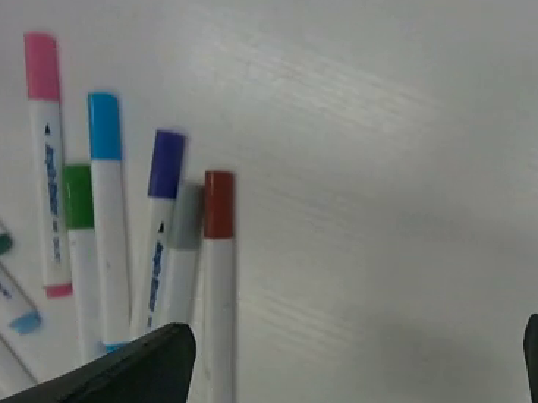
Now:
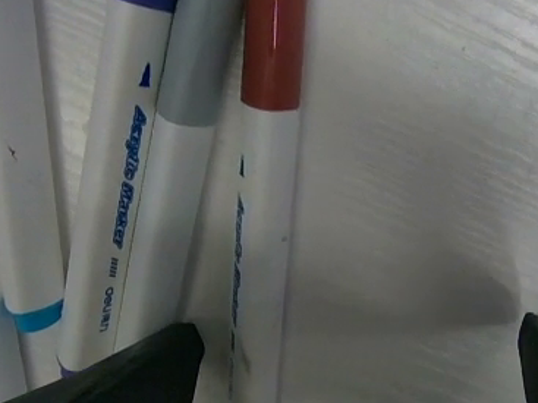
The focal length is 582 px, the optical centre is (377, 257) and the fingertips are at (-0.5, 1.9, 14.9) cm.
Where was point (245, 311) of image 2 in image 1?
[206, 343]
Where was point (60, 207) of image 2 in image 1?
[128, 291]
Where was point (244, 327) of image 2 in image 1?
[205, 352]
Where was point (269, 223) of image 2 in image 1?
[215, 296]
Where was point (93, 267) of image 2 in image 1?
[139, 320]
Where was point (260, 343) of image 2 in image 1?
[216, 362]
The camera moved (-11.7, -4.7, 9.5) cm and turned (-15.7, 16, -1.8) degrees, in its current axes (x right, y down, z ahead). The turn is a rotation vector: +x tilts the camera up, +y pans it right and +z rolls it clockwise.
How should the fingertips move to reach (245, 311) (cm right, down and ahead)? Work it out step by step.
Same point in image 1: (206, 343)
Lens distortion: small
Without the rotation = (206, 343) rotated by (15.7, -16, 1.8) degrees = (7, 173)
Parallax in x = 7 − 245 = -238 px
Pixels from centre = 7 − 377 = -370 px
Depth = (focal length × move right − pixels from centre × move ahead) / parallax = (582 × (-11.7) − (-370) × 9.5) / (-238) = (-6809.4 − (-3515)) / (-238) = -3294.4 / (-238) = 13.8 cm
Right of the camera = (x − centre x) × depth / focal length = (245 − 377) × 13.8 / 582 = -3.1 cm
Down from the camera = (y − centre y) × depth / focal length = (311 − 257) × 13.8 / 582 = 1.3 cm
Offset = (right, down, depth) − fingertips = (-3.1, 1.3, 13.8) − (-0.5, 1.9, 14.9) = (-2.6, -0.6, -1.1) cm
Between the fingers? maybe
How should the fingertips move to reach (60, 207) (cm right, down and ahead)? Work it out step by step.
Same point in image 1: (128, 291)
Lens distortion: small
Without the rotation = (128, 291) rotated by (15.7, -16, 1.8) degrees = (-107, 107)
Parallax in x = -107 − 60 = -167 px
Pixels from centre = -107 − 377 = -484 px
Depth = (focal length × move right − pixels from centre × move ahead) / parallax = (582 × (-11.7) − (-484) × 9.5) / (-167) = (-6809.4 − (-4598)) / (-167) = -2211.4 / (-167) = 13.2 cm
Right of the camera = (x − centre x) × depth / focal length = (60 − 377) × 13.2 / 582 = -7.2 cm
Down from the camera = (y − centre y) × depth / focal length = (207 − 257) × 13.2 / 582 = -1.1 cm
Offset = (right, down, depth) − fingertips = (-7.2, -1.1, 13.2) − (-0.5, 1.9, 14.9) = (-6.7, -3.0, -1.7) cm
Between the fingers? no
